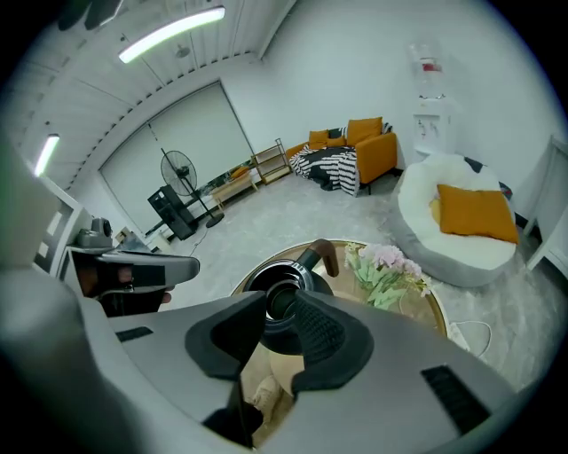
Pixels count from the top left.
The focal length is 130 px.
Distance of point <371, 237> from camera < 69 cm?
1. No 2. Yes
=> 1
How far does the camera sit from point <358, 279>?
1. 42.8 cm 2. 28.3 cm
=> 2
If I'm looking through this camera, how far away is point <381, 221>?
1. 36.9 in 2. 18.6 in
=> 1
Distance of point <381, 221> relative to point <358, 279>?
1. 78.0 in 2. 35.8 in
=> 2
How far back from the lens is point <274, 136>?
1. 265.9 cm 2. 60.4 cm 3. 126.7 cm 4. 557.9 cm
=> 1
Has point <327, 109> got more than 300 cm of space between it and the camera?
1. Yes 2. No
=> 2
